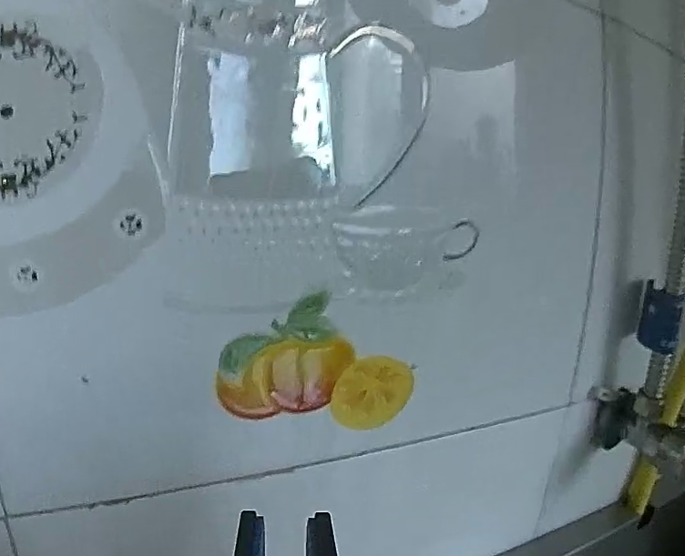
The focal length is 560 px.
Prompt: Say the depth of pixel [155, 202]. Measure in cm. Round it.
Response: 20 centimeters from the camera.

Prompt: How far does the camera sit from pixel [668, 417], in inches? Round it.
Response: 15 inches from the camera.

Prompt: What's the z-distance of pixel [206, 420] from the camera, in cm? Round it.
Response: The camera is 22 centimeters from pixel [206, 420].

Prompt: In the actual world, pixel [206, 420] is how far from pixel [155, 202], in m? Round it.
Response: My estimate is 0.09 meters.

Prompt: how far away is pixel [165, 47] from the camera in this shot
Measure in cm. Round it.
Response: 19 centimeters or so.

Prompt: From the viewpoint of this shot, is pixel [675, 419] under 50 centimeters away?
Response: yes

